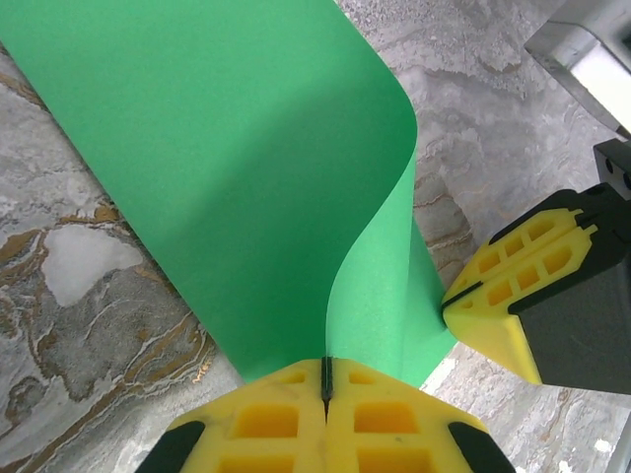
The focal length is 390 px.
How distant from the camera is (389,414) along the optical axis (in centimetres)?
7.0

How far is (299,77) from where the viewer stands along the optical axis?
0.128m

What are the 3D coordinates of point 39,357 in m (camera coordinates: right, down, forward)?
(-0.066, 0.028, 0.090)

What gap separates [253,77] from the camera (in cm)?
12.0

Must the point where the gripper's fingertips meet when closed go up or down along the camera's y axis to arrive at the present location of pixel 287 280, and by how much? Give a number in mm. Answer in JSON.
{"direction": "up", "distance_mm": 21}

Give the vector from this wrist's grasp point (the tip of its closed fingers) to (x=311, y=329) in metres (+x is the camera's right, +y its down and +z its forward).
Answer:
(-0.004, -0.005, 0.034)

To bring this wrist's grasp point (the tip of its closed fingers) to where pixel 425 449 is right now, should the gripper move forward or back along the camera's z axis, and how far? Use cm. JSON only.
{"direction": "back", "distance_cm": 3.7}

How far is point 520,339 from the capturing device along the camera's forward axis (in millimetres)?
134

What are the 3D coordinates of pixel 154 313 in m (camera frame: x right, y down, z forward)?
(-0.045, 0.021, 0.104)

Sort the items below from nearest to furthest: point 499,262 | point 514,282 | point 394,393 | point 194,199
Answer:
point 394,393 < point 194,199 < point 514,282 < point 499,262

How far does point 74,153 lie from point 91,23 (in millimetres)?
33

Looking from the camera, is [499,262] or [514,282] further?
[499,262]

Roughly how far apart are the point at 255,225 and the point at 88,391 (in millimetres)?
61

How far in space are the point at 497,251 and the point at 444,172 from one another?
0.135 feet

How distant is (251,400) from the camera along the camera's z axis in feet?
0.228

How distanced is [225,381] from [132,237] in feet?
0.163

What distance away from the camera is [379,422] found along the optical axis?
0.071m

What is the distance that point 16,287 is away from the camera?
8.8 centimetres

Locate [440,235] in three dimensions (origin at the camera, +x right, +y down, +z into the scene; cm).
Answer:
(5.3, -0.1, 17.0)

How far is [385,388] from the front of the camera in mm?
74

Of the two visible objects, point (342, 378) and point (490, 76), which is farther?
point (490, 76)

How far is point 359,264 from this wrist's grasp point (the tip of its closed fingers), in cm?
3.0

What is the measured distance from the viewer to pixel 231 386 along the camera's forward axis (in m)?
0.116

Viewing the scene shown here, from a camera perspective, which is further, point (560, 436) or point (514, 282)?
point (560, 436)

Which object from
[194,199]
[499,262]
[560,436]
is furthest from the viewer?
[560,436]

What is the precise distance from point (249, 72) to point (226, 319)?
0.076 metres
